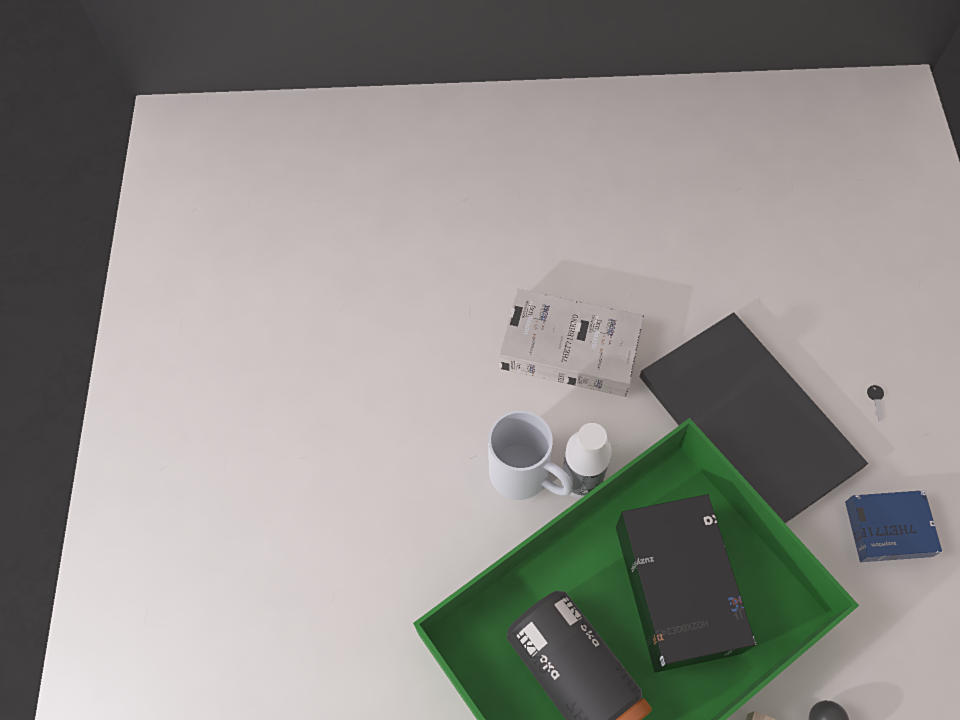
Measured from the camera, the box seen at (893, 526) is 104.4cm away.
As far as I can tell, the mug seen at (523, 450) is 111.6cm from the camera.
The direct distance between the box seen at (893, 526) and the mug seen at (523, 450) works out to 42.4cm.
The spot at (171, 494) is at a depth of 110.5cm.
In camera coordinates, the spot at (798, 71) has a depth of 136.5cm.
